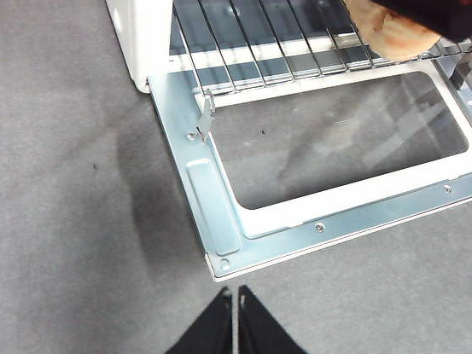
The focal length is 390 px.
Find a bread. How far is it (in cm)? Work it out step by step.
Location: (393, 36)
Endpoints: (350, 16), (424, 50)
Apparent span = sqrt((424 - 350)**2 + (50 - 16)**2) = 81 px
Real span ~ 6.1 cm
Depth = focal length * real span / apparent span = 390 * 6.1 / 81 = 29.4 cm
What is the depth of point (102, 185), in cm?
29.8
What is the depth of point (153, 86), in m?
0.29
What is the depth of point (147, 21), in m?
0.24
